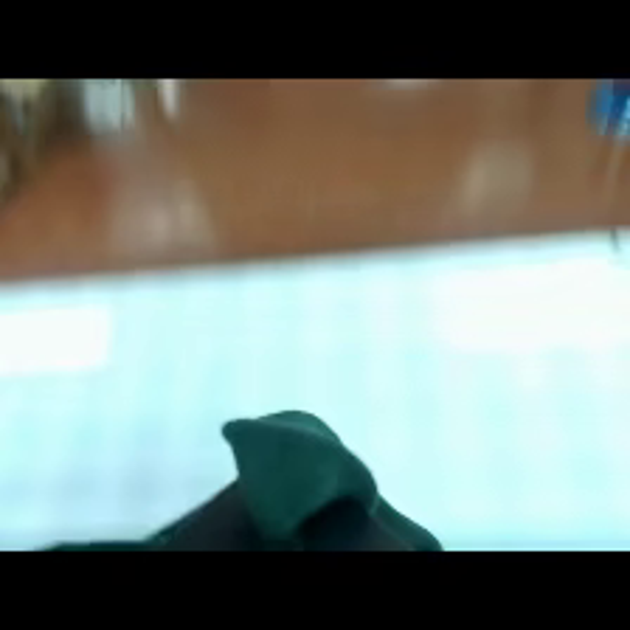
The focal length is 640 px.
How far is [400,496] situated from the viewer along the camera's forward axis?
2.163 ft

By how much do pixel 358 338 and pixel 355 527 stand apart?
0.66m

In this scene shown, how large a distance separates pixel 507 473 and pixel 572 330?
20.6 centimetres

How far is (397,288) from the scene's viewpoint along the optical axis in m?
0.82

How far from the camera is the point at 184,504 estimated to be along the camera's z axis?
69.8cm

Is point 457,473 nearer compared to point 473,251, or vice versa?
point 457,473

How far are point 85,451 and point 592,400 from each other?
56.7cm

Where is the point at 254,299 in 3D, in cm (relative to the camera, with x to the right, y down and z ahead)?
(-2.5, -6.9, 85.3)

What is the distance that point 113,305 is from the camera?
0.89 m

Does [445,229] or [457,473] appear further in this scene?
[445,229]

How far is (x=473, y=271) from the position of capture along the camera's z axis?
0.82m

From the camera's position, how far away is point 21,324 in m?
0.90

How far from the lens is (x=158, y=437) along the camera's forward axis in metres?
0.75

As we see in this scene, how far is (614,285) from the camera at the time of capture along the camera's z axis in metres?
0.78

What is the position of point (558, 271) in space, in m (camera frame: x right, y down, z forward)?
(0.353, -0.099, 0.802)

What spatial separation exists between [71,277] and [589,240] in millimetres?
714

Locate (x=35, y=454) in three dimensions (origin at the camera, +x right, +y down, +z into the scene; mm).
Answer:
(-284, 123, 768)

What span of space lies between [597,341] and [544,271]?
0.390 ft

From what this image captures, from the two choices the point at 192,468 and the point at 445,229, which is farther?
the point at 445,229

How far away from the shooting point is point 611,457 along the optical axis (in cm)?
64.6

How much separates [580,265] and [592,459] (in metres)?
0.27
